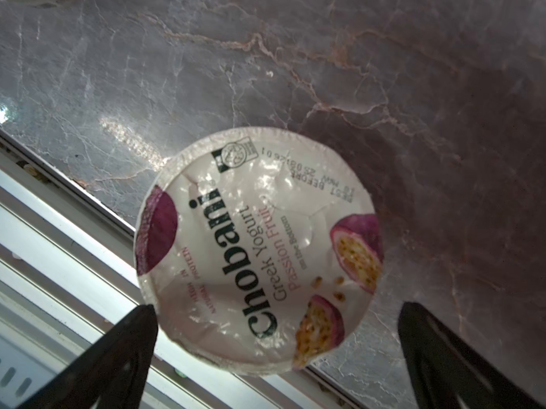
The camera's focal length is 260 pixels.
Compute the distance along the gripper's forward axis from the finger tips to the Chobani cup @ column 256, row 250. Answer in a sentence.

To be level with the Chobani cup @ column 256, row 250, the gripper must still advance 0.006 metres.

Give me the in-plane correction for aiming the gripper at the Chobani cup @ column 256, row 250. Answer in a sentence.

The gripper is lined up with the Chobani cup @ column 256, row 250 once it moves 0.006 metres left and 0.025 metres up.

